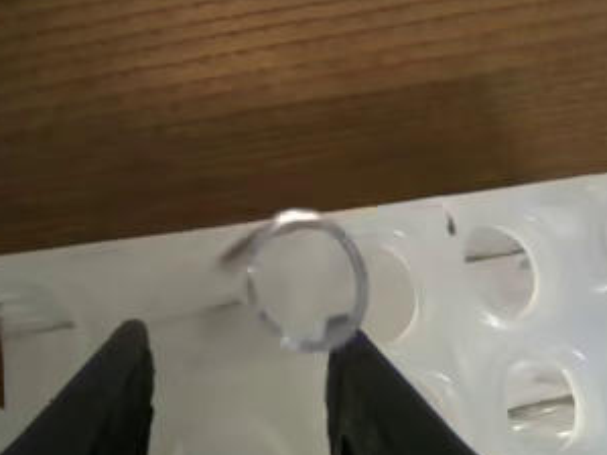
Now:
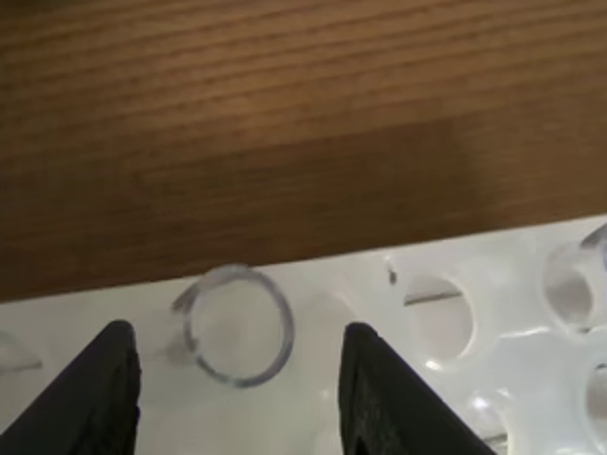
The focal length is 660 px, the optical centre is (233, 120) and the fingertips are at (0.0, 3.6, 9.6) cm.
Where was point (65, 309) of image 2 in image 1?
[98, 259]
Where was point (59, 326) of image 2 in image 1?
[91, 277]
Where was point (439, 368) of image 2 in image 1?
[500, 326]
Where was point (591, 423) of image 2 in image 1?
out of view
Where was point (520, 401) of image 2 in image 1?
[591, 361]
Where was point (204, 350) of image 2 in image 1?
[263, 303]
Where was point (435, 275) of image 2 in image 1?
[495, 227]
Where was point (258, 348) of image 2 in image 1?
[318, 304]
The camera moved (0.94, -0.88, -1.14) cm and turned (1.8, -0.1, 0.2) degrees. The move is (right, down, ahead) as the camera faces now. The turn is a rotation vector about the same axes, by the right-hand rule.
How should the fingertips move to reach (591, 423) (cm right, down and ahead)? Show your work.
In image 1: out of view, so can't triangulate
Estimated depth ≈ 12.5 cm
Right of the camera = (x − centre x) × depth ÷ focal length = (591 − 233) × 12.5 ÷ 660 = 6.8 cm
Down from the camera = (y − centre y) × depth ÷ focal length = (423 − 120) × 12.5 ÷ 660 = 5.7 cm
From the fingertips = (right, down, depth) − fingertips = (6.8, 5.7, 12.5) − (0.0, 3.6, 9.6) = (6.8, 2.1, 2.9) cm
Is that point where the fingertips would close? no
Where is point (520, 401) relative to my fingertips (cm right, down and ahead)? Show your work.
In image 1: (591, 361)
Lens distortion: small
Without the rotation = (591, 361) rotated by (-1.8, 0.1, -0.2) degrees = (598, 384)
Disparity in x = 598 − 520 = 78 px
Pixels from centre = 598 − 233 = 365 px
Depth = (focal length × move right − pixels from centre × move ahead) ÷ disparity = (660 × 0.94 − 365 × (-1.14)) ÷ 78 = (620.4 − (-416.1)) ÷ 78 = 1036.5 ÷ 78 = 13.3 cm
Right of the camera = (x − centre x) × depth ÷ focal length = (520 − 233) × 13.3 ÷ 660 = 5.8 cm
Down from the camera = (y − centre y) × depth ÷ focal length = (401 − 120) × 13.3 ÷ 660 = 5.7 cm
From the fingertips = (right, down, depth) − fingertips = (5.8, 5.7, 13.3) − (0.0, 3.6, 9.6) = (5.8, 2.1, 3.7) cm
Is that point where the fingertips would close? no
